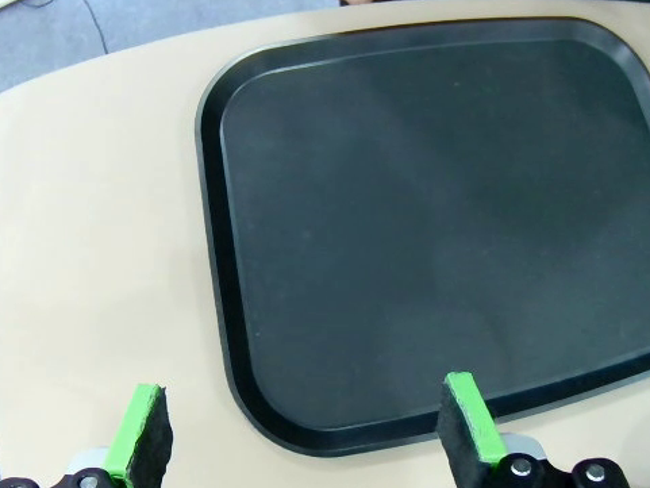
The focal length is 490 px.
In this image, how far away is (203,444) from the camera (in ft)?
0.909

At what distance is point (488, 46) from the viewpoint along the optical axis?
0.325m

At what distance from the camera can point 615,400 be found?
276 mm

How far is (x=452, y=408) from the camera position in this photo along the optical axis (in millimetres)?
123

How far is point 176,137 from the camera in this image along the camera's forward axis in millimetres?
318

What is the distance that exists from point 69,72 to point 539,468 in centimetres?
39.2

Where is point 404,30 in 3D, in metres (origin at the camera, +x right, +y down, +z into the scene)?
(0.057, -0.151, 0.320)

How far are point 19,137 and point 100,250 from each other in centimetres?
12.6

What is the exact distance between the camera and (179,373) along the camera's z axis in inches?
11.26

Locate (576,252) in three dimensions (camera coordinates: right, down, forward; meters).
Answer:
(0.166, 0.004, 0.293)

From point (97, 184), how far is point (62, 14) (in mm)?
1494

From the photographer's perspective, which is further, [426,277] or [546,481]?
[426,277]

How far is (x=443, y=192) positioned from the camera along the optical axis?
0.994 ft

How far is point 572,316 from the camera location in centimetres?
28.5

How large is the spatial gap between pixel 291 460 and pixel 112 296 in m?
0.154

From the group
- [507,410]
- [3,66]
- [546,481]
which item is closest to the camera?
[546,481]

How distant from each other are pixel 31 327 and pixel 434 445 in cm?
27.8

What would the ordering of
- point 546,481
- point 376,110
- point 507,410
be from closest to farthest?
point 546,481 < point 507,410 < point 376,110

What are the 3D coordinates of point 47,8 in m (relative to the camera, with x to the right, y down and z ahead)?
(-0.965, -0.840, 1.388)

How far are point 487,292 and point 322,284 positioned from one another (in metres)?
0.102

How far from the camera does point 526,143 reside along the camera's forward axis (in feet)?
1.015

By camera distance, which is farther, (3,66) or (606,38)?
(3,66)

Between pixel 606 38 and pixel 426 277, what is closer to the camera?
pixel 426 277
